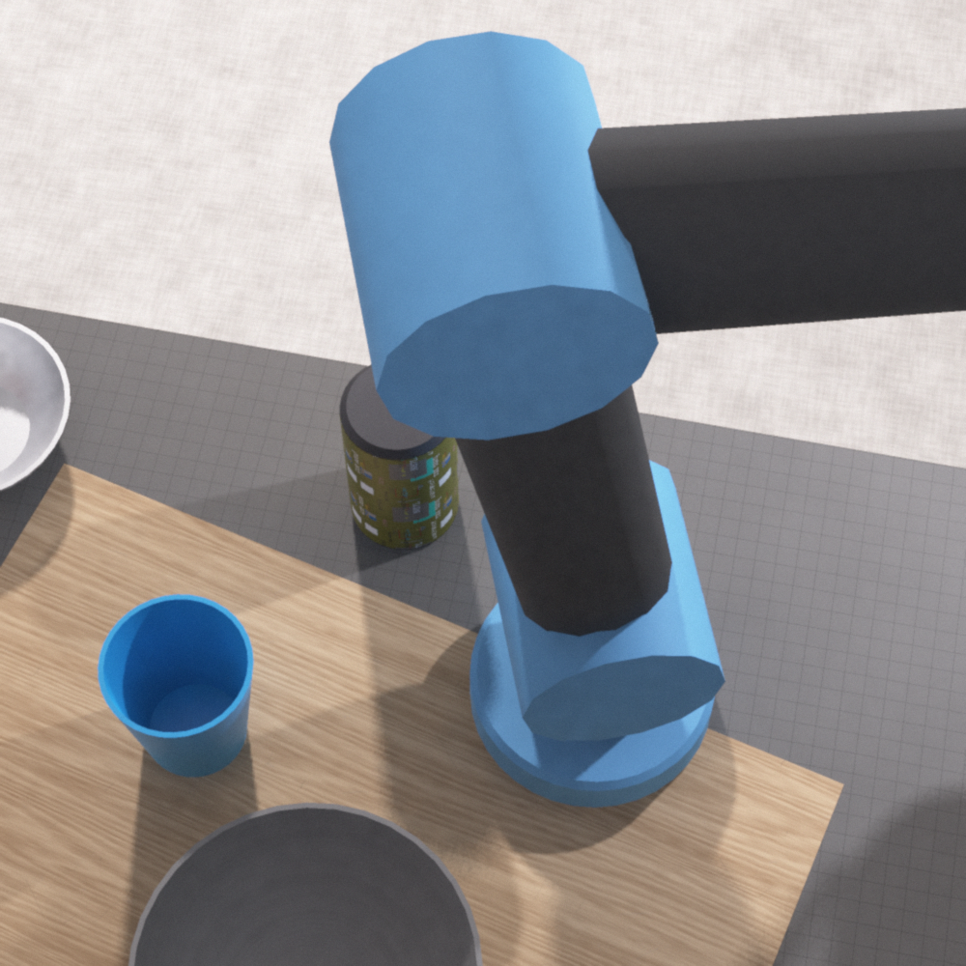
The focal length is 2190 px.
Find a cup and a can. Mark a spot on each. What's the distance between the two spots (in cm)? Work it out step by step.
Cup: at (181, 681), depth: about 127.8 cm
Can: at (395, 471), depth: about 123.7 cm
Gap across the image: about 17.6 cm
Depth gap = 127.8 - 123.7 = 4.1 cm
Total distance = sqrt(gap across the image^2 + depth gap^2) = sqrt(17.6^2 + 4.1^2) = 18.1 cm
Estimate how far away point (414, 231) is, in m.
0.800
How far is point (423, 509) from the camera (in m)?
1.284
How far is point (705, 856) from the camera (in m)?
1.238
